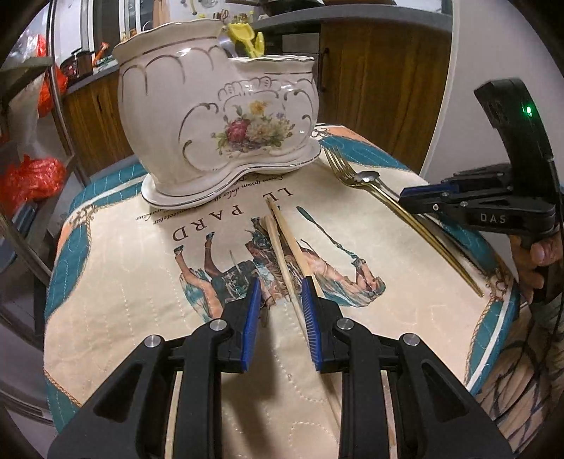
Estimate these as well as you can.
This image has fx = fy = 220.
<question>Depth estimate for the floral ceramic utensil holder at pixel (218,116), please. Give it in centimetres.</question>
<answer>12.7 cm</answer>
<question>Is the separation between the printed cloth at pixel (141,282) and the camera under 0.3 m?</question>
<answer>Yes</answer>
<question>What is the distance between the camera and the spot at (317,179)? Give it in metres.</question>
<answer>0.212 m</answer>
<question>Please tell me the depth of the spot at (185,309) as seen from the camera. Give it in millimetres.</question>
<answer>117 mm</answer>
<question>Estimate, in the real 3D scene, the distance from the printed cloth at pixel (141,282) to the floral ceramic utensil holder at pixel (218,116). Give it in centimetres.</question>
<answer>12.6 cm</answer>
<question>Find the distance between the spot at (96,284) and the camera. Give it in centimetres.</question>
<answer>12.1 cm</answer>
